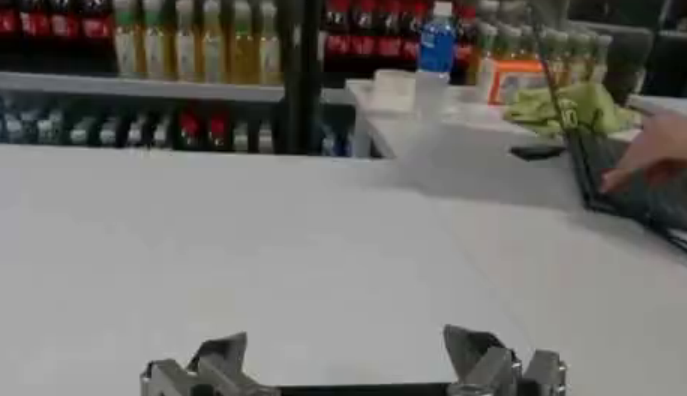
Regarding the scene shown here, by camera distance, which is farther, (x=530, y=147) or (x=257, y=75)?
(x=257, y=75)

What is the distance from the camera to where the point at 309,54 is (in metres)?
1.261

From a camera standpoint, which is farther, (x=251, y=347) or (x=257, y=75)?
(x=257, y=75)

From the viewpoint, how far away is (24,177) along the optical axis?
55.5 centimetres

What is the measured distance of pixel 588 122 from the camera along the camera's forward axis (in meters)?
0.956

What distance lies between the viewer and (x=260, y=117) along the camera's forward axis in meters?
1.555

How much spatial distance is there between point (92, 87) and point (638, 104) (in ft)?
4.603

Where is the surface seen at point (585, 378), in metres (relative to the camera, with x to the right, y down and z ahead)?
(0.168, 0.125, 0.336)

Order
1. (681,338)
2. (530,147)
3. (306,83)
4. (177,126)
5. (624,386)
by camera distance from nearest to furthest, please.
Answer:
1. (624,386)
2. (681,338)
3. (530,147)
4. (306,83)
5. (177,126)

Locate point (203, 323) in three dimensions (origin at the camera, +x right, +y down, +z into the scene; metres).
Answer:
(-0.102, 0.091, 0.353)

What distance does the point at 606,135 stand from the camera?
36.55 inches

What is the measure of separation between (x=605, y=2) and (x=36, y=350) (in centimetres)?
177.2

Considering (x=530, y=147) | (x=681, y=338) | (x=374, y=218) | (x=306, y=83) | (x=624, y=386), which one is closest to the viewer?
(x=624, y=386)

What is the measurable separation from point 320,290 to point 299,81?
960 mm

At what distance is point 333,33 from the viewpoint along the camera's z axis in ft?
4.451

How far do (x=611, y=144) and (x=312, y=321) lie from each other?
70.8 cm

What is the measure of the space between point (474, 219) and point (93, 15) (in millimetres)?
1138

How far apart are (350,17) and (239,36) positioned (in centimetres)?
30.2

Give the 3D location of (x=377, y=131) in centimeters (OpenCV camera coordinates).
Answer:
(5.8, -11.4, 87.5)

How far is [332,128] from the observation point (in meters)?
1.545

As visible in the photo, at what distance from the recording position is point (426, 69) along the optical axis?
0.923 m

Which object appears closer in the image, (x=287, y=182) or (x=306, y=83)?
(x=287, y=182)

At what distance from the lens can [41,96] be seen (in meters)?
1.470
